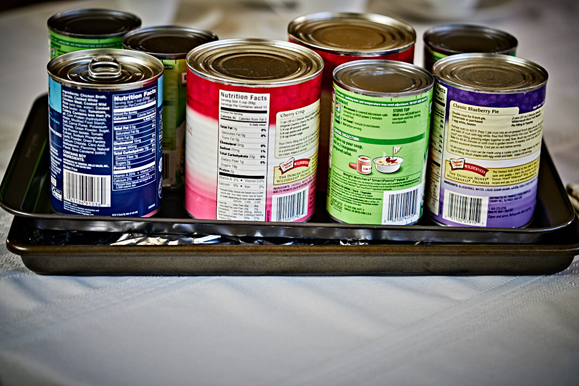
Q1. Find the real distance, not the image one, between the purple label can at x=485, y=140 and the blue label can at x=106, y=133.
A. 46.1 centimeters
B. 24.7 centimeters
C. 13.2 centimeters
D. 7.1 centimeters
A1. B

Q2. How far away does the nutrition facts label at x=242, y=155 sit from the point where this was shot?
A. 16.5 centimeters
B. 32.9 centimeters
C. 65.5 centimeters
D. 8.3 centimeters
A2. C

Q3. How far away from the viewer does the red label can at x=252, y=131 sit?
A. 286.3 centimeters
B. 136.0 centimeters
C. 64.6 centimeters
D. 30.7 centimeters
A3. C

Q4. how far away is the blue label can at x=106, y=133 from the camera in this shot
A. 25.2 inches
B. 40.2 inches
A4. A

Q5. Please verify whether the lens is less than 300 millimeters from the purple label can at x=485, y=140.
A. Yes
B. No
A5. B

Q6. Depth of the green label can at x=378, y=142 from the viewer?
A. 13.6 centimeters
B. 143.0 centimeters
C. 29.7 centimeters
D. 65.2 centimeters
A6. D

